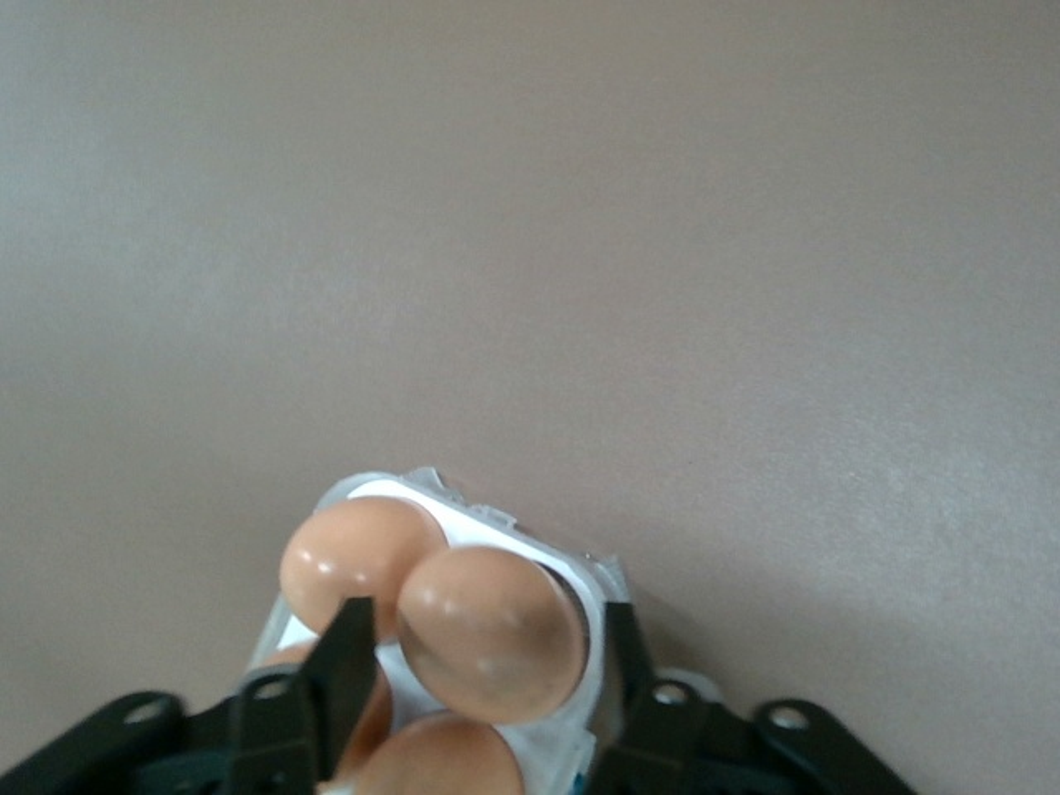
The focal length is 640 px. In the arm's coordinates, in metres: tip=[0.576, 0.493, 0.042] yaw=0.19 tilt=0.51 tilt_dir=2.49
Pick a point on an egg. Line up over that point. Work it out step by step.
Egg: pixel (491, 626)
Spot straight below the gripper: (491, 633)
Gap right in the picture ≈ 0.009 m
Gap up in the picture ≈ 0.003 m
Picture right, in the arm's axes = (cos(yaw), sin(yaw)) = (cos(0.19), sin(0.19)) = (0.982, 0.189)
Picture up, in the arm's axes = (-sin(yaw), cos(yaw)) = (-0.189, 0.982)
Move = gap right × picture right + gap up × picture up = 0.009 × (0.982, 0.189) + 0.003 × (-0.189, 0.982) = (0.008, 0.005) m
New position = tip + move = (0.576, 0.493) + (0.008, 0.005) = (0.584, 0.498) m
Length of the move = √(0.008² + 0.005²) = 0.009 m
Already lined up (within 0.02 m)? 0.009 < 0.02, so yes
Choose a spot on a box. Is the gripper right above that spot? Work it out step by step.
Box: pixel (497, 524)
Spot straight below the gripper: (491, 633)
Gap right in the picture ≈ -0.006 m
Gap up in the picture ≈ 0.029 m
Picture right, in the arm's axes = (cos(yaw), sin(yaw)) = (cos(0.19), sin(0.19)) = (0.982, 0.189)
Picture up, in the arm's axes = (-sin(yaw), cos(yaw)) = (-0.189, 0.982)
Move = gap right × picture right + gap up × picture up = -0.006 × (0.982, 0.189) + 0.029 × (-0.189, 0.982) = (-0.011, 0.027) m
New position = tip + move = (0.576, 0.493) + (-0.011, 0.027) = (0.565, 0.520) m
Length of the move = √((-0.011)² + 0.027²) = 0.029 m
Lined up (within 0.02 m)? 0.029 ≥ 0.02, so no
